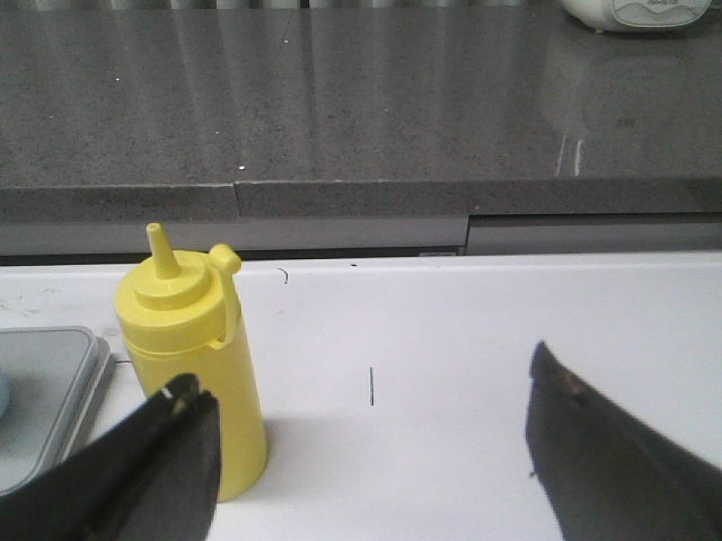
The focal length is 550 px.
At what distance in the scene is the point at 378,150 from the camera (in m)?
0.558

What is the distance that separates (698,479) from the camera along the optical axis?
71 millimetres

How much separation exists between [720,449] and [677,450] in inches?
15.40

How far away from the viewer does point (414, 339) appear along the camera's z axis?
47.9cm

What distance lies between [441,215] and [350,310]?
0.131 metres

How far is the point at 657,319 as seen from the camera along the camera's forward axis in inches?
19.49

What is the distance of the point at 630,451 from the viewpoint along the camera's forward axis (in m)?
0.079

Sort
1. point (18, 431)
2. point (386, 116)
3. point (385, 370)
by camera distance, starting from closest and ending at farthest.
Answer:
point (18, 431) → point (385, 370) → point (386, 116)

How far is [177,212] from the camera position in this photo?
52.2 centimetres

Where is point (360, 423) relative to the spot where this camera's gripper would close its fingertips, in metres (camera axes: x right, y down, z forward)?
(-0.001, 0.091, 0.296)

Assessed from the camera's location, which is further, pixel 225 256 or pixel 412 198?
pixel 412 198

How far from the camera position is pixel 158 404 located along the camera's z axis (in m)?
0.096

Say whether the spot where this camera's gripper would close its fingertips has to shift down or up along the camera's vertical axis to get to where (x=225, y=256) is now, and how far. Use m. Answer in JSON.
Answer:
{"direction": "up", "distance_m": 0.032}

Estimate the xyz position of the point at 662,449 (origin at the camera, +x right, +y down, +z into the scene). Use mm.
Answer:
(43, 27, 79)

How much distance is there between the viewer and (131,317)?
0.889 ft

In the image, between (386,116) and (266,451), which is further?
(386,116)

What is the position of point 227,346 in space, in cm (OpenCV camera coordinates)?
(-6.8, 4.6, 29.0)

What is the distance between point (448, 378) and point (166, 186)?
0.301m

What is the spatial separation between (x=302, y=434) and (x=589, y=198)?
1.098 feet

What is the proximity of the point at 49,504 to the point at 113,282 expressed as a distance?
1.700 feet

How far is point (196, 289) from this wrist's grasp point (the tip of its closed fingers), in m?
0.181

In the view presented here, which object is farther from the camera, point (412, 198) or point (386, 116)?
point (386, 116)

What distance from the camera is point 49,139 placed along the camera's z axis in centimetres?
58.7

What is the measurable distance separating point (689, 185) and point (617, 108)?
0.156m

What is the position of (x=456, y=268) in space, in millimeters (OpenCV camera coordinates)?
(99, 11, 554)

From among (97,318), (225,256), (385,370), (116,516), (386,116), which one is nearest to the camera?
(116,516)

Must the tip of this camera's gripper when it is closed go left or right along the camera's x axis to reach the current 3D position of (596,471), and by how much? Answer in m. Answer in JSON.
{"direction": "right", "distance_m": 0.033}
